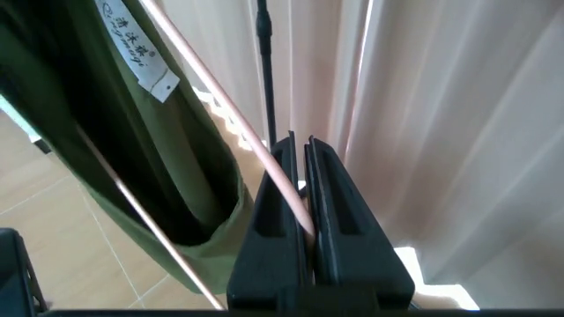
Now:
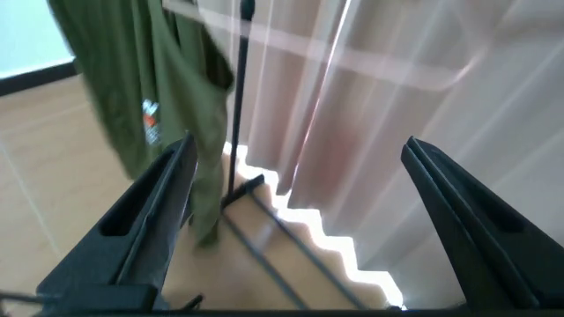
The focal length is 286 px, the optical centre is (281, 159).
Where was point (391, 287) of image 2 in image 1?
[465, 299]
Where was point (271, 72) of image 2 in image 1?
[302, 86]
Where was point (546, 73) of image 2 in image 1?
out of view
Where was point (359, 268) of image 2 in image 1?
[426, 282]
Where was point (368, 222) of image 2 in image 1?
[431, 230]
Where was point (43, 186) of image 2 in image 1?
[112, 219]
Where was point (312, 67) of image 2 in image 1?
[343, 76]
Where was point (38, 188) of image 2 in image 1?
[108, 222]
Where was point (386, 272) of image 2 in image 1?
[458, 285]
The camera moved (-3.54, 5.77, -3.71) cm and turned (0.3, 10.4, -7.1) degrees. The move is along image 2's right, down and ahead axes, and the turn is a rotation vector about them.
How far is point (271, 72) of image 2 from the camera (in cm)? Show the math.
Same point in image 1: (302, 86)
Lens distortion: small
Corrected for the turn = (302, 86) rotated by (-0.3, -10.4, 7.1) degrees = (259, 88)
Disparity in y = 88 − 72 = 16 px
Pixels from centre = 88 − 159 = -71 px
Depth = (focal length × move down − pixels from centre × move ahead) / disparity = (286 × 5.77 − (-71) × (-3.71)) / 16 = (1650.22 − 263.41) / 16 = 1386.81 / 16 = 86.7 cm
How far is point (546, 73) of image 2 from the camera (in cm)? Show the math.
Same point in image 1: out of view, so can't triangulate
Depth by eye ≈ 48.3 cm
